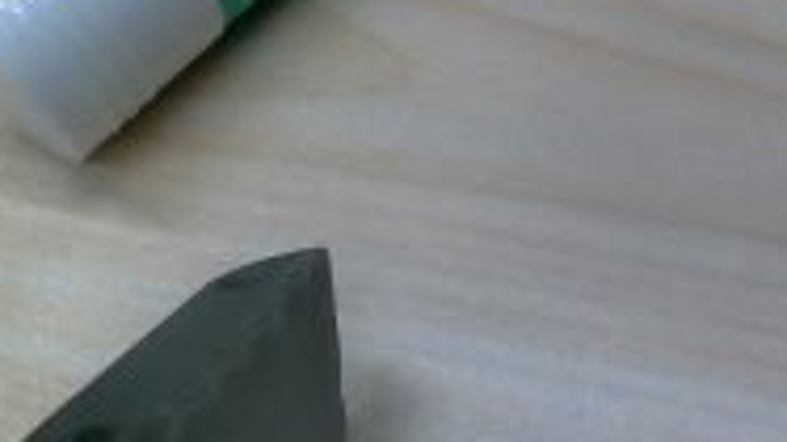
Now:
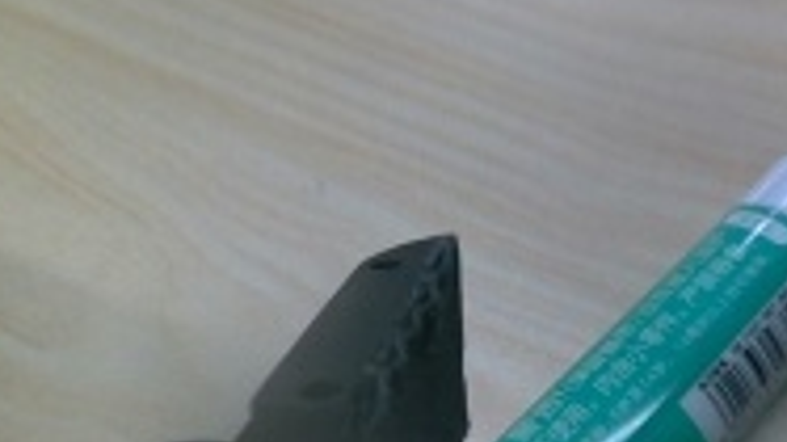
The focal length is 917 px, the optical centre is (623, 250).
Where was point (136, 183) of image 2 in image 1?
out of view
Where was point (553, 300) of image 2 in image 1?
out of view
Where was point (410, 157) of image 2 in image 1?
out of view
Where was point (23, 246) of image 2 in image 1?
out of view
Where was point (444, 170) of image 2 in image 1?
out of view
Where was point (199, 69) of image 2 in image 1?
out of view
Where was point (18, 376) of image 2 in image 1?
out of view
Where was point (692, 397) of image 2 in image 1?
out of view
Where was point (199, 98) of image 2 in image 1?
out of view
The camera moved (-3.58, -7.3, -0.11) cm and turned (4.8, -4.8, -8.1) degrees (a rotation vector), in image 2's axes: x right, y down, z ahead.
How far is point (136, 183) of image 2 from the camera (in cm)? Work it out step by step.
Match in image 1: out of view, so can't triangulate
Depth by eye: about 17.5 cm
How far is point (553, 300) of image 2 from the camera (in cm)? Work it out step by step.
Match in image 1: out of view, so can't triangulate
Depth by eye: about 16.1 cm
